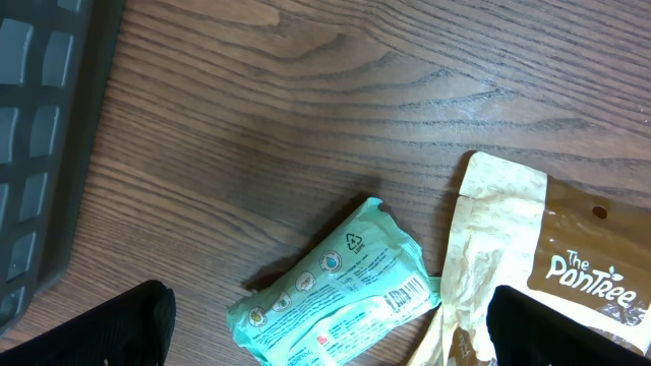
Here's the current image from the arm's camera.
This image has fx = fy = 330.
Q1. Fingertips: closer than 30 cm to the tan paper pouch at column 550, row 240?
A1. yes

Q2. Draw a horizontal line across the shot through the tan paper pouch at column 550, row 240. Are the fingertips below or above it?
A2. below

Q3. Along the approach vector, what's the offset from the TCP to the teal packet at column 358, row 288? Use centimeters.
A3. 7.5 cm

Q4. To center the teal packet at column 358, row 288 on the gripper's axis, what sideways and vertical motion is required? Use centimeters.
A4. right by 1.9 cm, down by 6.7 cm

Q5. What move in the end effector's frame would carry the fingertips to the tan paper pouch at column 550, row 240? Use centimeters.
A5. right by 11.8 cm, down by 3.0 cm, forward by 7.0 cm

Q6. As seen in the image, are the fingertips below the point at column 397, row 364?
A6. no

